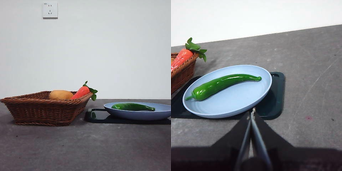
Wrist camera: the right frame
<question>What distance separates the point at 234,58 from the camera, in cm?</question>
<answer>Approx. 55.7 cm.</answer>
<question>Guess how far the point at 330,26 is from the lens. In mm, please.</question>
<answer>Approx. 659 mm.</answer>
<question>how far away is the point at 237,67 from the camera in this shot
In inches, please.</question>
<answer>Approx. 16.8 in.</answer>
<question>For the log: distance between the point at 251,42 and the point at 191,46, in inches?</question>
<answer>Approx. 10.8 in.</answer>
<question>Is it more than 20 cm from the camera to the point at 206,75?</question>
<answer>Yes.</answer>
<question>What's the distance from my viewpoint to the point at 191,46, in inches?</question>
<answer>Approx. 18.3 in.</answer>
